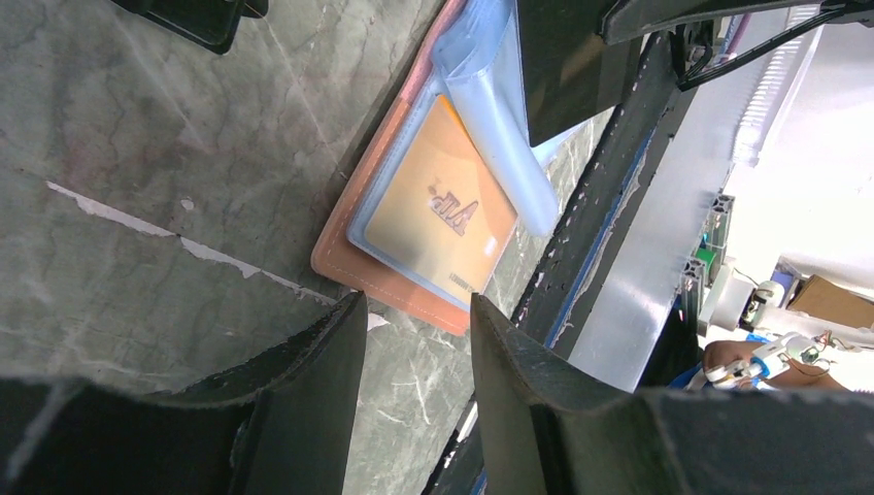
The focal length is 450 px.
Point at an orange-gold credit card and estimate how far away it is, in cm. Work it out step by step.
Location: (435, 229)
Edges: (405, 274), (477, 153)
Apparent size = √((477 - 405)² + (274 - 153)²) = 141 px
Real size ≈ 5.3 cm
Distance from the camera = focal length × real size / apparent size = 450 × 5.3 / 141 = 16.9 cm
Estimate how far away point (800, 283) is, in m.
2.030
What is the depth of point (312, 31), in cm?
11.4
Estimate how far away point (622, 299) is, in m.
0.445
